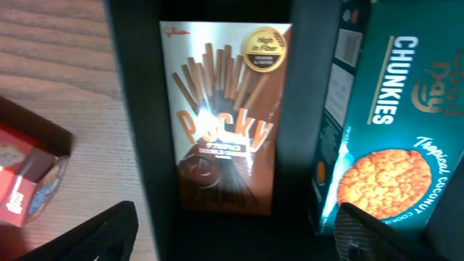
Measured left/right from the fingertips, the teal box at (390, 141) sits 9.2 cm to the right.
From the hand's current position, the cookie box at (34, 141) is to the left.
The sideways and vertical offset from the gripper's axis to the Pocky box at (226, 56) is 0.4 cm to the left and 5.0 cm up.
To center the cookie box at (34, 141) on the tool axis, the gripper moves 17.0 cm to the left and 2.3 cm down.
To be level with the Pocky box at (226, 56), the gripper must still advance 7.4 cm.
